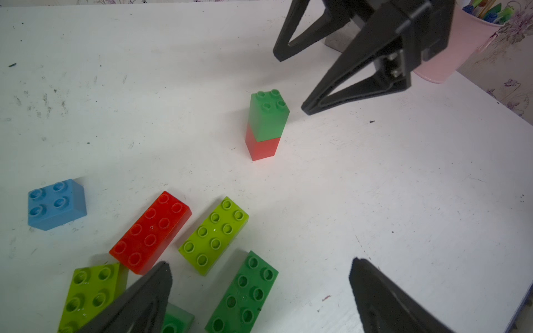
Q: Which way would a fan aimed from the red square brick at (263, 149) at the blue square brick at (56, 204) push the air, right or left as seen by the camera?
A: left
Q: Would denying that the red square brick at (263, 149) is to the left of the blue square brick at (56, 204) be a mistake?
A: no
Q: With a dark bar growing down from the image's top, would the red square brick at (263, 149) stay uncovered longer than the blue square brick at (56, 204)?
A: no
